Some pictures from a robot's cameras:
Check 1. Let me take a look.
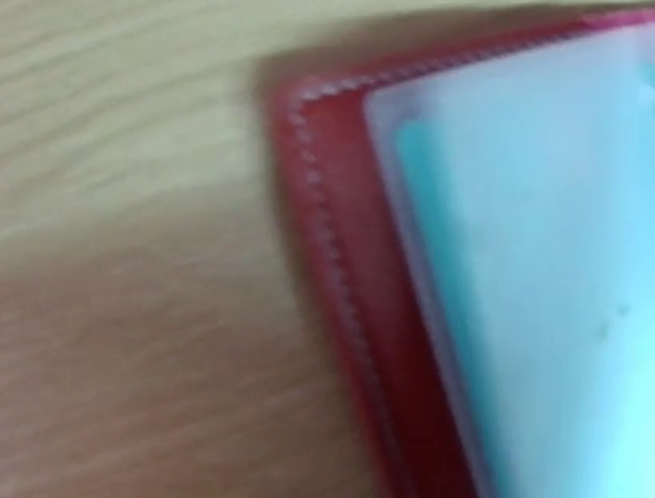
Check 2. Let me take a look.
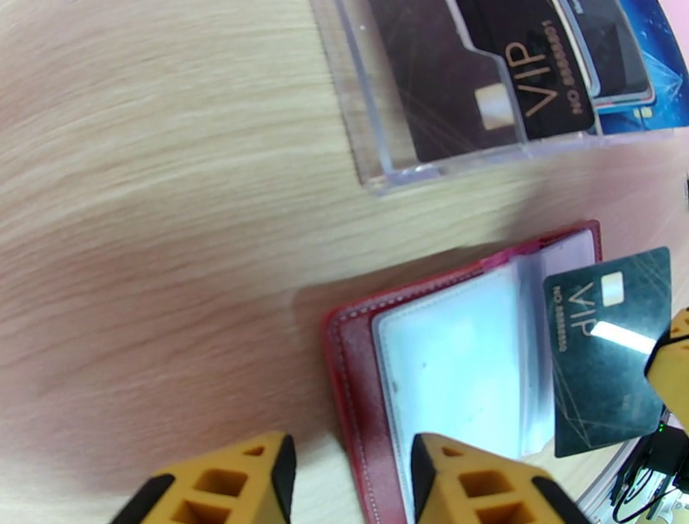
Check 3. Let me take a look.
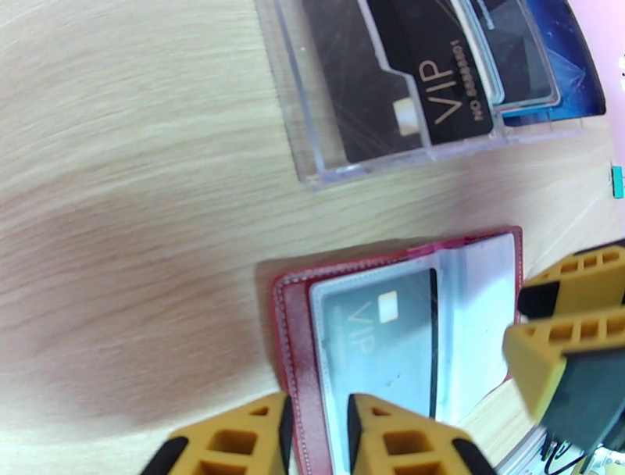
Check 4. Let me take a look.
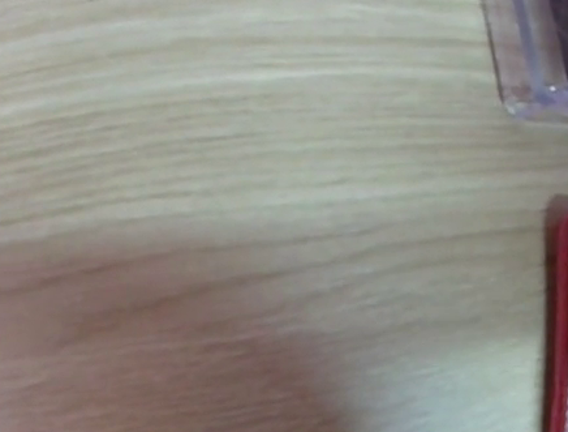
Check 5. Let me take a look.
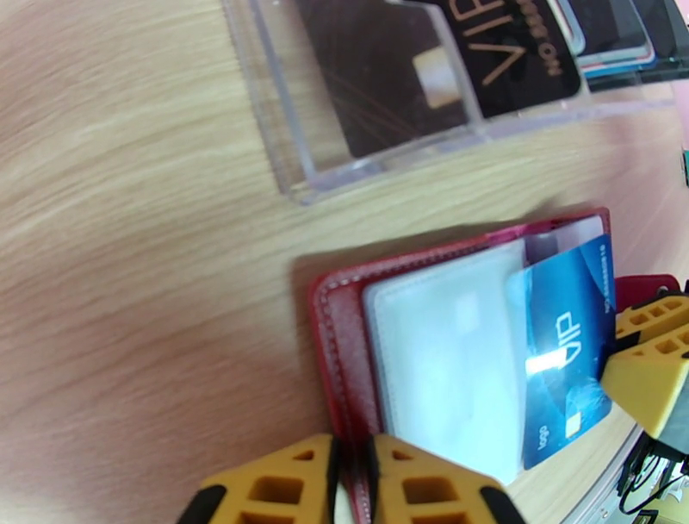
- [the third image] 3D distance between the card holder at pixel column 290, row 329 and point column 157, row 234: 2 inches
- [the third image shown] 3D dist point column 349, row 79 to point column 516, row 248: 6 inches
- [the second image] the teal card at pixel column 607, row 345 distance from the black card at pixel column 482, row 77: 4 inches
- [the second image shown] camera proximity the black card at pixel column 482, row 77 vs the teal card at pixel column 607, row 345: the black card
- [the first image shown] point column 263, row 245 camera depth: 4 inches
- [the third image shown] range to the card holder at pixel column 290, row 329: 4 inches
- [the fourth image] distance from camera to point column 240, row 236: 4 inches
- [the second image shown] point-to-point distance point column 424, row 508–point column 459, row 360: 2 inches
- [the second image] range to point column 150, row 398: 3 inches
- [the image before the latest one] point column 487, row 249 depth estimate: 5 inches
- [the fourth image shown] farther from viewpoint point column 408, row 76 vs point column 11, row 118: point column 408, row 76
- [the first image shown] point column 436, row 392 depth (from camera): 4 inches
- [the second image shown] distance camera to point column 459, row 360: 4 inches
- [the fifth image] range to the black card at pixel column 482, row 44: 2 inches
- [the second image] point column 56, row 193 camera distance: 3 inches
